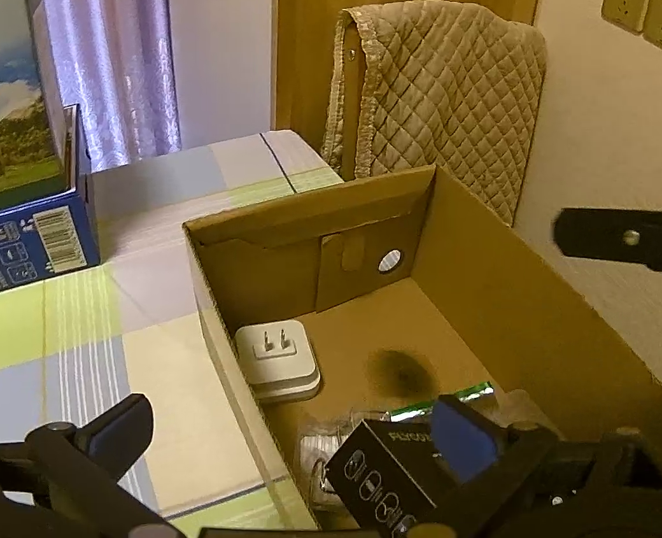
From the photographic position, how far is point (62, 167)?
37.3cm

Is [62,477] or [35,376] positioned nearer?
[62,477]

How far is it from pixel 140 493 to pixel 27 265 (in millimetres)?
257

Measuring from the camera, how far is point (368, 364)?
391mm

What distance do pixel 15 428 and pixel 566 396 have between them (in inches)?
16.77

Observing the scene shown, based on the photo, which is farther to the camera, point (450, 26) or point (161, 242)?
point (450, 26)

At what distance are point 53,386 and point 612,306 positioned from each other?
2.854 ft

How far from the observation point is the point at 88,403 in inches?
13.15

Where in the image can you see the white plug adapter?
[279,360]

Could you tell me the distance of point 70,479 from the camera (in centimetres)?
6.9

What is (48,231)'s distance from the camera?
39.0 centimetres

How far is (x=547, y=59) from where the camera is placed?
750 millimetres

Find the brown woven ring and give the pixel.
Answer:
[399, 369]

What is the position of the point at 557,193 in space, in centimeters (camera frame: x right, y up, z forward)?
(43.5, 14.6, 83.0)

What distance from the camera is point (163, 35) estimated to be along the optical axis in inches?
46.63

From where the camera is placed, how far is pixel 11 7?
0.255 m

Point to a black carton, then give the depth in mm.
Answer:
[386,471], 222 mm

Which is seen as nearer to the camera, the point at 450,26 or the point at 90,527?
the point at 90,527

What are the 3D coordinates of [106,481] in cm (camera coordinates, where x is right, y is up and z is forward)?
(-3.8, -3.7, 7.0)

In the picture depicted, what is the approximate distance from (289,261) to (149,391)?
0.153 metres
